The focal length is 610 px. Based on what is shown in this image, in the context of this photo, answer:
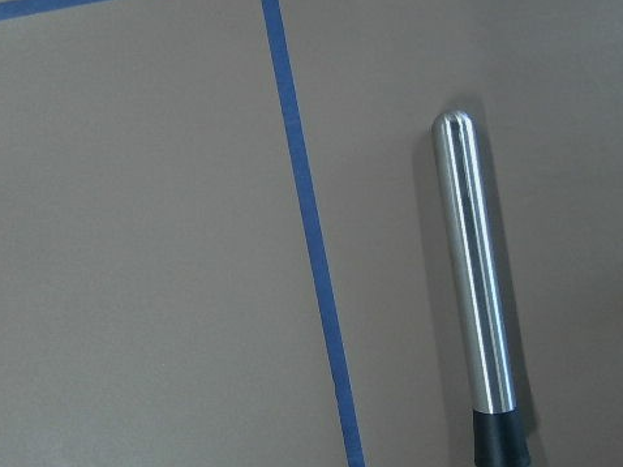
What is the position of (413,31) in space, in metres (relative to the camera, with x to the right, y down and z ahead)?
(0.060, -0.118, 0.351)

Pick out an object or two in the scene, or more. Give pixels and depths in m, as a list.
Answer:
- muddler (485,296): 0.345 m

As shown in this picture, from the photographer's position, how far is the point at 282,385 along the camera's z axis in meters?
0.368

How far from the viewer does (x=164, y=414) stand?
0.370m

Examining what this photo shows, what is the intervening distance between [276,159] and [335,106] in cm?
4.7

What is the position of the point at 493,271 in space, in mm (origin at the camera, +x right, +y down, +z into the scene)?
(104, 22, 344)

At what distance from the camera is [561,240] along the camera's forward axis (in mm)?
361

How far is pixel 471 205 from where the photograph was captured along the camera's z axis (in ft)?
1.122

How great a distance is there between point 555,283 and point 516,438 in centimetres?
9.4

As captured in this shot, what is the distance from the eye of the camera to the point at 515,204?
359mm

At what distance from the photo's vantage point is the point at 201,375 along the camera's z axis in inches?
14.48

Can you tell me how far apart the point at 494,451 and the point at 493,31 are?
0.244 m

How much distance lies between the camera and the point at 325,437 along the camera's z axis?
37.1 centimetres

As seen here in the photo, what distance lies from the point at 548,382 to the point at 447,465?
79 millimetres

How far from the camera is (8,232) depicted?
1.183ft
